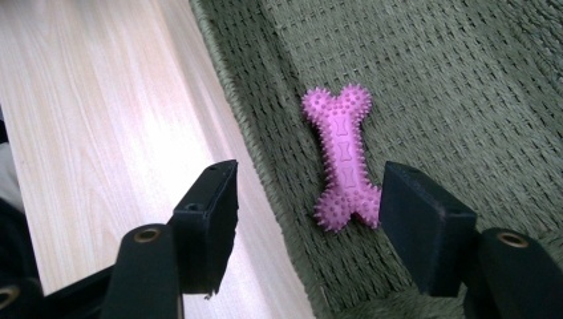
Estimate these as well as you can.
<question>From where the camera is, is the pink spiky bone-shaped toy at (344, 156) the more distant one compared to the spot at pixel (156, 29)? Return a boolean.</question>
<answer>False</answer>
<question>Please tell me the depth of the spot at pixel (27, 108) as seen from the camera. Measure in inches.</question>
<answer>12.0 inches.</answer>
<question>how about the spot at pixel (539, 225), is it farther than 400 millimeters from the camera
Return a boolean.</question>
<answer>False</answer>
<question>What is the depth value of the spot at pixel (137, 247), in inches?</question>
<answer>2.4 inches.</answer>
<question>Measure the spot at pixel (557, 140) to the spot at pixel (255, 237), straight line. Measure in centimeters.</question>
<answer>26.3 centimeters.</answer>
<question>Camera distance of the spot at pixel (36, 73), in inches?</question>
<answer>12.4 inches.</answer>
